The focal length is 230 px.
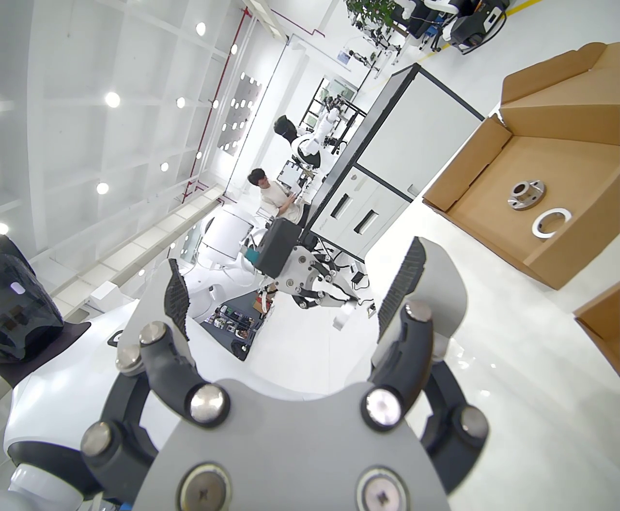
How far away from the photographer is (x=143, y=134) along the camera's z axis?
14.318 feet

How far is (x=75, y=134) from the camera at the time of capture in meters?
3.219

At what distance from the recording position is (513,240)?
34.8 centimetres

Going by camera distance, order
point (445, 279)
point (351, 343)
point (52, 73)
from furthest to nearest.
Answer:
point (52, 73), point (351, 343), point (445, 279)

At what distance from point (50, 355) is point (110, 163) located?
16.344 ft

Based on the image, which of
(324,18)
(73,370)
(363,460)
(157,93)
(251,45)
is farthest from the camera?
(251,45)

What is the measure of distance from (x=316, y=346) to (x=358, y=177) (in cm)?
201.8

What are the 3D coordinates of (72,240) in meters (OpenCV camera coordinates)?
(-3.971, -0.131, 4.025)

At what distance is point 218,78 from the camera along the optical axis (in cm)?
549.7

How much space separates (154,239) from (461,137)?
6.142m

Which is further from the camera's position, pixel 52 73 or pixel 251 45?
pixel 251 45

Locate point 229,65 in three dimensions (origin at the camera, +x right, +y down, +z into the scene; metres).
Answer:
(-1.625, -4.420, 5.478)

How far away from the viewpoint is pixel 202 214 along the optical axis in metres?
6.327

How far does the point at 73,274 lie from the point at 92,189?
1742 mm

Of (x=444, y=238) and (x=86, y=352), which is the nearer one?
(x=86, y=352)

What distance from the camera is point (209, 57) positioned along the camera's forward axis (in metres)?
4.774

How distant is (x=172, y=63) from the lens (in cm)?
409.3

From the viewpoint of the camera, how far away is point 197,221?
20.628ft

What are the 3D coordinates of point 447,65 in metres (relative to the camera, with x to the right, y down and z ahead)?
(1.915, -2.306, 2.724)

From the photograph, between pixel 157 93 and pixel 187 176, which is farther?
pixel 187 176

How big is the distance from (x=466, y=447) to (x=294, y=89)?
22.007 ft

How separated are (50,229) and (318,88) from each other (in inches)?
232.49

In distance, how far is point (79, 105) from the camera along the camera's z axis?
10.008 ft
